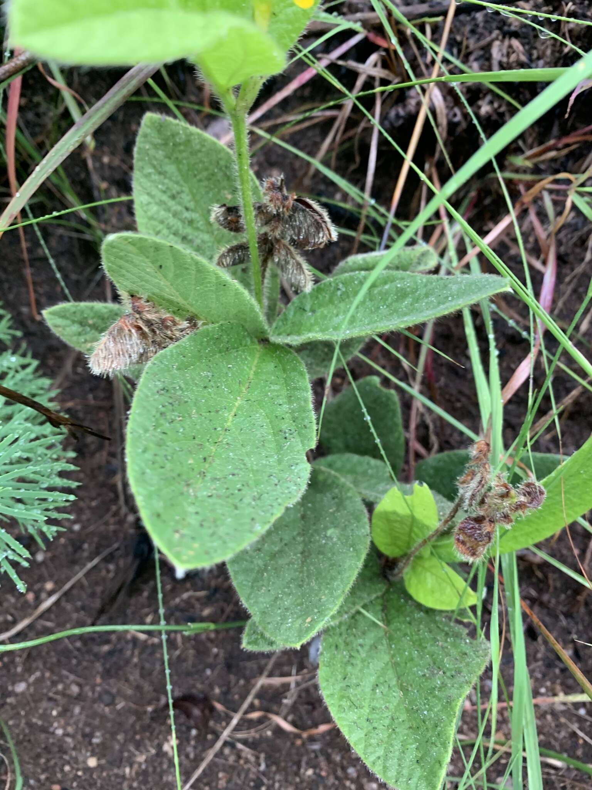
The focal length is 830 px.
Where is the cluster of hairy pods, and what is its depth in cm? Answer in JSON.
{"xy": [278, 232], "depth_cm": 21.7}
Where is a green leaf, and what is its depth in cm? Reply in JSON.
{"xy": [217, 441], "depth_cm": 18.5}
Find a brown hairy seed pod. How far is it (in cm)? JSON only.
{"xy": [137, 337], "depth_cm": 19.6}
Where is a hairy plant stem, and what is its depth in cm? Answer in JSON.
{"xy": [245, 189], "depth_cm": 19.7}
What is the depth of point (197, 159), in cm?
24.6
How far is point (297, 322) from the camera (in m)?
0.225
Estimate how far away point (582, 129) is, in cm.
29.7
